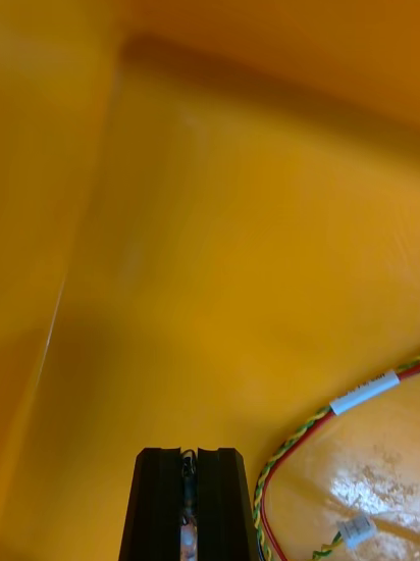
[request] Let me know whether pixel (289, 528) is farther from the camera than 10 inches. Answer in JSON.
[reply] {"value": false}
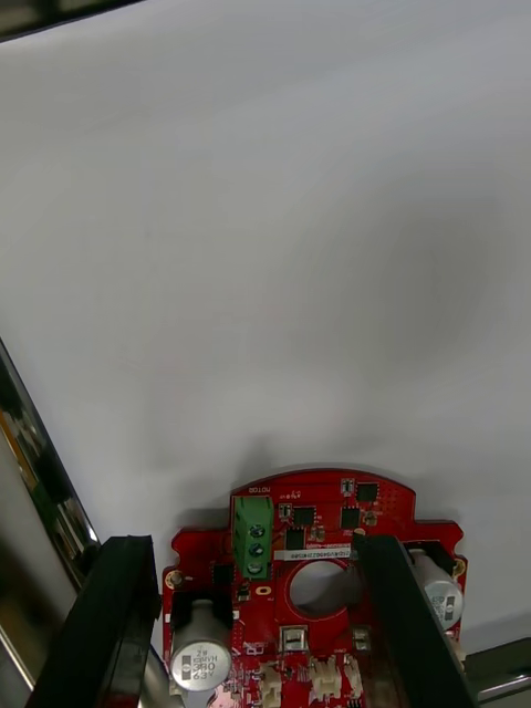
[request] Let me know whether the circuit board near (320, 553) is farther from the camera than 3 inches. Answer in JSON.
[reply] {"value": true}
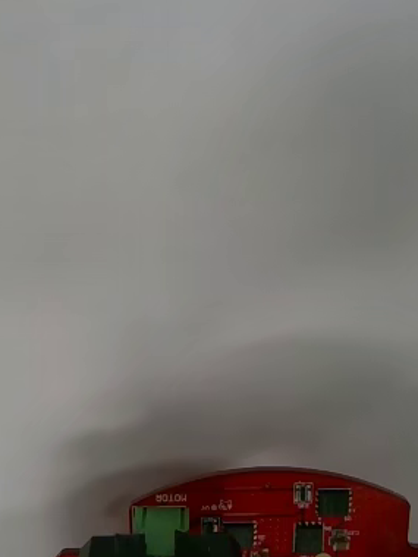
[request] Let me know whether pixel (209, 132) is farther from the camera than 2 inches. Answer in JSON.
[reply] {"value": true}
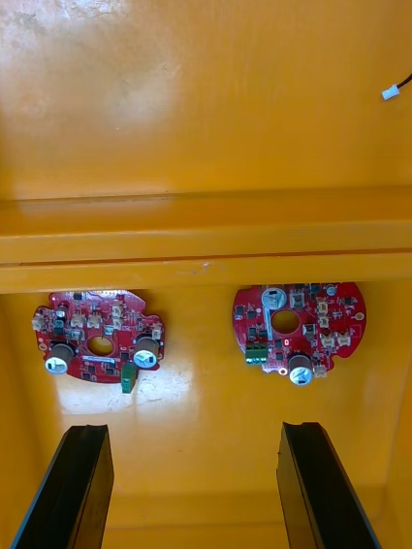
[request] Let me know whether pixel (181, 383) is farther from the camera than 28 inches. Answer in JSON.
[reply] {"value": false}
